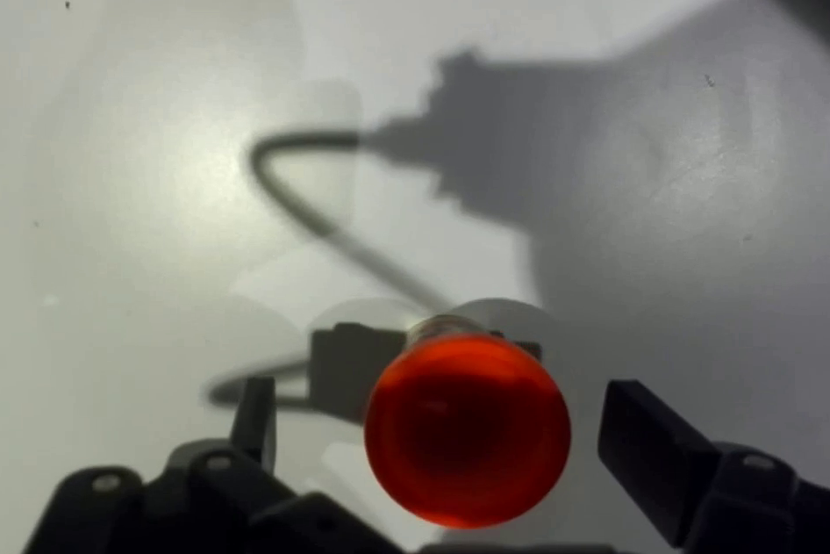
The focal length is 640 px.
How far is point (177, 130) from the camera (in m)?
0.206
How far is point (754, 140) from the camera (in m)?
0.189
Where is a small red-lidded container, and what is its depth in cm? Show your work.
Pixel: (468, 435)
Endpoints: (364, 431), (570, 431)
Span in the image = 570 - 364 = 206 px
True span: about 5.1 cm
Distance from the camera = focal length * true span / span in the image = 640 * 5.1 / 206 = 15.8 cm
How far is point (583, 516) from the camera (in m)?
0.221
